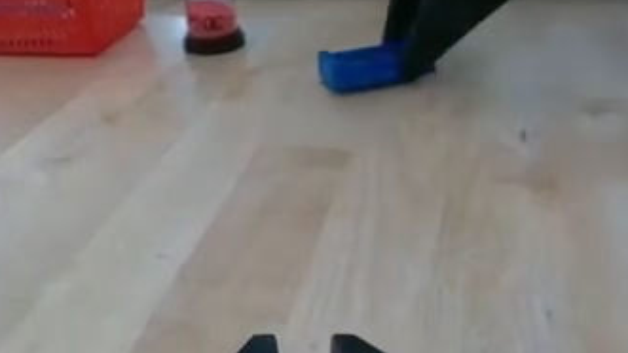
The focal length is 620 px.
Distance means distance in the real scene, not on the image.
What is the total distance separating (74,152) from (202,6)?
0.163m

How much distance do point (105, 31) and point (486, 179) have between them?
31.1 cm

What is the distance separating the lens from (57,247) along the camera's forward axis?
24.8cm

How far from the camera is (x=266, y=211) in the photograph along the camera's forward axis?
26.7cm

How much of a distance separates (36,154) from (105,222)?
89mm

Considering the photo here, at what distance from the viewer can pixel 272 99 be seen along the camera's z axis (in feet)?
1.219

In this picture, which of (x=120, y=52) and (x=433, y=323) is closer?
(x=433, y=323)

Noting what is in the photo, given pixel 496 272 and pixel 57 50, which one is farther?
pixel 57 50

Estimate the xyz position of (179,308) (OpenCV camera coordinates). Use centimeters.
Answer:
(-4.9, 4.7, 21.4)

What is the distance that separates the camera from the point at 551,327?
0.204 metres

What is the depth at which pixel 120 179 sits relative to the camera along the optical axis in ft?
0.973

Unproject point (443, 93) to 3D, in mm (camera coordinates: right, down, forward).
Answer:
(71, -45, 366)

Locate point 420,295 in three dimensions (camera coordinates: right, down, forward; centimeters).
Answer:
(3.7, 4.2, 21.8)

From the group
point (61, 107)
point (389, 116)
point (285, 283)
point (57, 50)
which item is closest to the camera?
point (285, 283)

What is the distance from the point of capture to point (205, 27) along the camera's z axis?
0.440 m

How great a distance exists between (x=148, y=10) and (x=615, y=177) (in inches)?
16.16

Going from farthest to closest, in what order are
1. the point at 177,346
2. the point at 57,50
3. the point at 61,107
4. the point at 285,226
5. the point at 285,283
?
the point at 57,50 → the point at 61,107 → the point at 285,226 → the point at 285,283 → the point at 177,346

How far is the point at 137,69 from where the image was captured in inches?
16.85

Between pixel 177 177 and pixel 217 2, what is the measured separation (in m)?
0.187

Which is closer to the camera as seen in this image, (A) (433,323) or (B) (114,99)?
(A) (433,323)

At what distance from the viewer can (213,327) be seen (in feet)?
0.675

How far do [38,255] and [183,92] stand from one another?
6.69 inches

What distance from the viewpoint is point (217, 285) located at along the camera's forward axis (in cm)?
22.4
